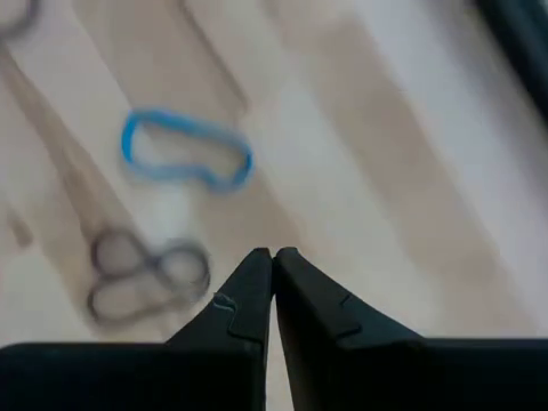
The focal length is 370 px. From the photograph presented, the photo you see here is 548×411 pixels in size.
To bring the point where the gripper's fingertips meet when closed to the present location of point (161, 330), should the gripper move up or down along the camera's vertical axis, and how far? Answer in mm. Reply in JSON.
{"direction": "down", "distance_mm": 53}

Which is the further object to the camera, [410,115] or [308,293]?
[410,115]

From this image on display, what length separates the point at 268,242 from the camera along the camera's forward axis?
20.6cm

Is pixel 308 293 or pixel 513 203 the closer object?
pixel 308 293

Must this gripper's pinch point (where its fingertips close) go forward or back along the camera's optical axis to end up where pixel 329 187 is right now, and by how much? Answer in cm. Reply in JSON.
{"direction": "forward", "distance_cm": 9.6}

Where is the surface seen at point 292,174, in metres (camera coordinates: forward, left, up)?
(0.205, -0.010, 0.017)

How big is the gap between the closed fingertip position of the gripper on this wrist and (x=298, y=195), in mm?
99

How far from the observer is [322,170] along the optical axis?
205 mm

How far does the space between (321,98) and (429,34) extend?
0.218ft

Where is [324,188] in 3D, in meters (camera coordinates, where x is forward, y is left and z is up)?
(0.206, -0.027, 0.009)

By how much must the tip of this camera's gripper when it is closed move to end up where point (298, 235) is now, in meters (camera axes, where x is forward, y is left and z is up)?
(0.097, -0.012, 0.002)

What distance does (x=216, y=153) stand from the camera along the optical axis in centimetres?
20.2

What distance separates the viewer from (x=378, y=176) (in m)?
0.206

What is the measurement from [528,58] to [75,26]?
239 mm

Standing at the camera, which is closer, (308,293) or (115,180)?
(308,293)

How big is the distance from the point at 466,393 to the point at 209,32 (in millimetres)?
204

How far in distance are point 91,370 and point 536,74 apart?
0.776 feet

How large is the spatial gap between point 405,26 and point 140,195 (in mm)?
170

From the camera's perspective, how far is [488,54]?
20.5cm

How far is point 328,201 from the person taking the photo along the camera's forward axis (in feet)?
0.676

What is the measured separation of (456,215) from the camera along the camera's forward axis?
0.209 metres

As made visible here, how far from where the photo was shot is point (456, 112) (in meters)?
0.206

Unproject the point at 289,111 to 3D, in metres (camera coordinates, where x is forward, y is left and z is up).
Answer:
(0.203, -0.008, 0.051)

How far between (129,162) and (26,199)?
64 mm

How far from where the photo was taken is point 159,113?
7.87 inches
